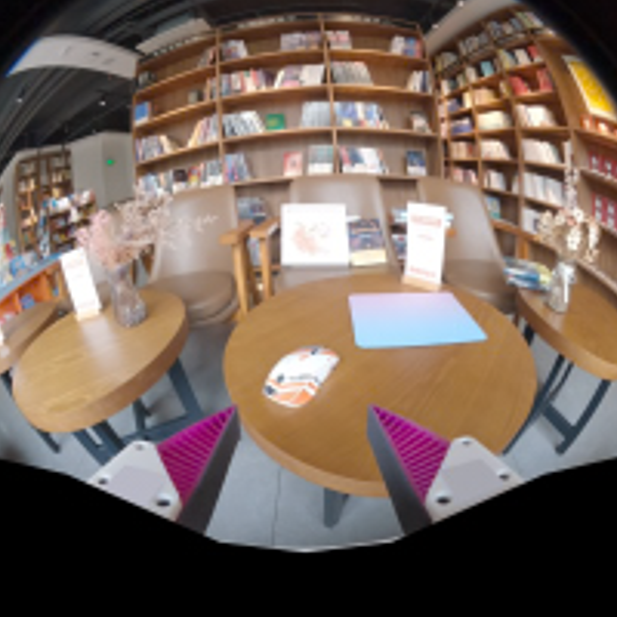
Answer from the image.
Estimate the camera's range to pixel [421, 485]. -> 2.9 inches.
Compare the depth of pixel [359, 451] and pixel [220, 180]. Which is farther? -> Pixel [220, 180].
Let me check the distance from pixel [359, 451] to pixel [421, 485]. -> 8.8 inches.
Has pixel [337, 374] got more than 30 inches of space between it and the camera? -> No.
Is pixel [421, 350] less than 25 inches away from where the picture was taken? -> Yes.
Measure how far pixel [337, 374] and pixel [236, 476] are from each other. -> 23.4 inches.
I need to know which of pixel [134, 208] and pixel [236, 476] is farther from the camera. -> Pixel [236, 476].
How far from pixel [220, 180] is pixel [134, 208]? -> 67.6 inches.
